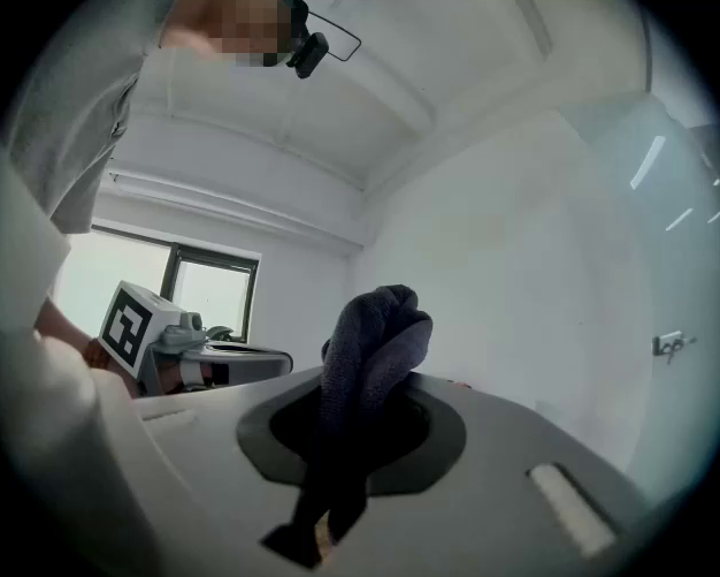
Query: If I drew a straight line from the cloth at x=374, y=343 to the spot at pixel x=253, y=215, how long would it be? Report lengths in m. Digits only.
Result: 1.74
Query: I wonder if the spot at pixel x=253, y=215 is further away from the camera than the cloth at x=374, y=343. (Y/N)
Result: Y.
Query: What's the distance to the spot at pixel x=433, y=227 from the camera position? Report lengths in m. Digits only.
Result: 1.31
